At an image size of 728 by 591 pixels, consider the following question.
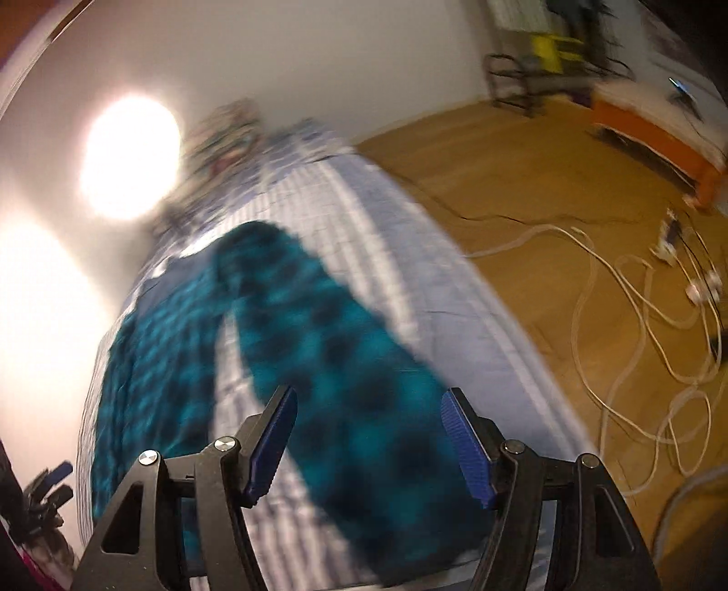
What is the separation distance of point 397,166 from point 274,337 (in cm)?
117.8

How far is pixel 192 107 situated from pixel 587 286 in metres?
2.026

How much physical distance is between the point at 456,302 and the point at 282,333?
7.13 inches

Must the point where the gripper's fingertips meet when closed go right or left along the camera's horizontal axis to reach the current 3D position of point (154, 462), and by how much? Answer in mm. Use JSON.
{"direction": "left", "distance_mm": 61}

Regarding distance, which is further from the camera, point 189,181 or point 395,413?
point 189,181

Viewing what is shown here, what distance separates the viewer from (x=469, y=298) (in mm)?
260

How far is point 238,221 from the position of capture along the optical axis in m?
0.611

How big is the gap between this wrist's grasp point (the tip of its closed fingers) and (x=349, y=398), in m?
0.093

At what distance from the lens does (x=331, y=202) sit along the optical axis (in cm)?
46.9

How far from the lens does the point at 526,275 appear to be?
1.991ft

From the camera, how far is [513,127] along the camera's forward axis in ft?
3.671

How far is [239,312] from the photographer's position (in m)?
0.342

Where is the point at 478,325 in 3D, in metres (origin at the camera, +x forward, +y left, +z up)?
(0.237, -0.104, -0.012)

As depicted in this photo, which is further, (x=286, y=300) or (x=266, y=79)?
(x=266, y=79)

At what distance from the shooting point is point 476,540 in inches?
4.64

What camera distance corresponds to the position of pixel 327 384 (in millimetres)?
230

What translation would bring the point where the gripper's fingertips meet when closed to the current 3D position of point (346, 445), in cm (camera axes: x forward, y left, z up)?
(6.3, 1.3, -6.3)

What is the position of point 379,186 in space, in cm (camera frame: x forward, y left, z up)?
(45.1, -2.8, 21.7)

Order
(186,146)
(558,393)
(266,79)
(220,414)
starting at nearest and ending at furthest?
(558,393) → (220,414) → (186,146) → (266,79)

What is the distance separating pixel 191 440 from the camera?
0.263 meters

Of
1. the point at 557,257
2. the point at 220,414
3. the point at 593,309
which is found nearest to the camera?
the point at 220,414

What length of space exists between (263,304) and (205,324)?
0.124 meters

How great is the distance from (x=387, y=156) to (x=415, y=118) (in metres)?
0.619

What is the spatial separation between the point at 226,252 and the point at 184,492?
0.459 m

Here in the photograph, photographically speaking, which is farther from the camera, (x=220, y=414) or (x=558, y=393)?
(x=220, y=414)

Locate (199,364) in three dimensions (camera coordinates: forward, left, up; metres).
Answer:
(0.330, 0.221, -0.071)

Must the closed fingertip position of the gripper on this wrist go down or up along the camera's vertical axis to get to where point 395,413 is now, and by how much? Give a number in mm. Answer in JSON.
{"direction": "down", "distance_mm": 38}
